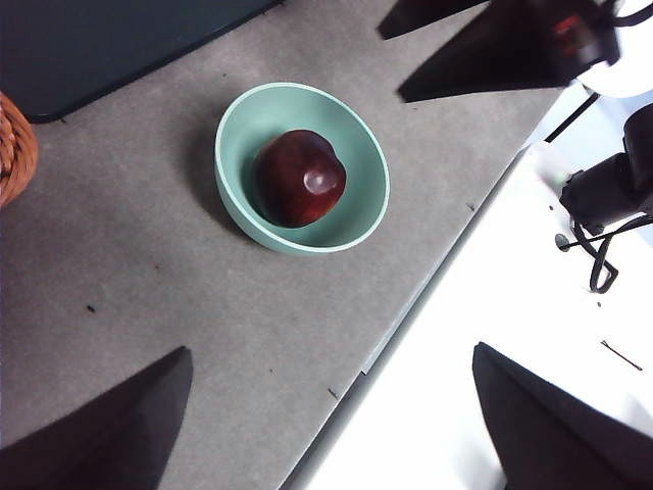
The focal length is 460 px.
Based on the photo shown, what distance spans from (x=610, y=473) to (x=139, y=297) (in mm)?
264

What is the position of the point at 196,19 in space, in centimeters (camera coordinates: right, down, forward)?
(-10.6, -17.4, 35.9)

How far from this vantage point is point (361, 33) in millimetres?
442

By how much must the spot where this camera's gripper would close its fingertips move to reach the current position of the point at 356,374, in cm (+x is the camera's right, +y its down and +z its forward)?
(1.5, 6.1, 20.3)

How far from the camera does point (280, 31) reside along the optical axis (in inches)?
15.69

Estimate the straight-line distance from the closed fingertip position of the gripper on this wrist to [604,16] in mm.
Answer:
182

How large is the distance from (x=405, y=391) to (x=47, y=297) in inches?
9.39

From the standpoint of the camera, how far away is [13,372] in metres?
0.241

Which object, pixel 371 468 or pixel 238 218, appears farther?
pixel 371 468

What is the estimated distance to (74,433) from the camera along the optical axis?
0.264 ft

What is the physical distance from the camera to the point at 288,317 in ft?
1.044

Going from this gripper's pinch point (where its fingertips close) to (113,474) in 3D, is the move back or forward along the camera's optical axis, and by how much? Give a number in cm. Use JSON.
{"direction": "back", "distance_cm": 3.6}

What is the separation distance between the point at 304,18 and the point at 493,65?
261mm

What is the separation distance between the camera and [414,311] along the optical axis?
0.369m

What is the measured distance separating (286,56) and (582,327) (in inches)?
14.46

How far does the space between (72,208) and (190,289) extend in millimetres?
84

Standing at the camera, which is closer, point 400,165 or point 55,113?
point 55,113

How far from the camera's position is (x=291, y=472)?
0.286 meters

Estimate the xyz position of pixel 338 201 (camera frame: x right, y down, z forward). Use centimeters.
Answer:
(0.3, -3.3, 34.2)

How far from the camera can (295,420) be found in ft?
0.976

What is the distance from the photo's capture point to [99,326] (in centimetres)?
26.6

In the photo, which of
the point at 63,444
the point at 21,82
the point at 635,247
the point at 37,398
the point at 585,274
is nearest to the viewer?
the point at 63,444

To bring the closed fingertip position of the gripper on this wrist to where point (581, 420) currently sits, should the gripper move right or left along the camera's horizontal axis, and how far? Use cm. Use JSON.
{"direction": "right", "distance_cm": 4.2}

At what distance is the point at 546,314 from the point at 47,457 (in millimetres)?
429

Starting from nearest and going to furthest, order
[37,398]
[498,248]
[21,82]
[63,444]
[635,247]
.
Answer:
[63,444], [37,398], [21,82], [498,248], [635,247]

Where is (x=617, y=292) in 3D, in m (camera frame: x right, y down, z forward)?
(0.294, 0.049, 0.484)
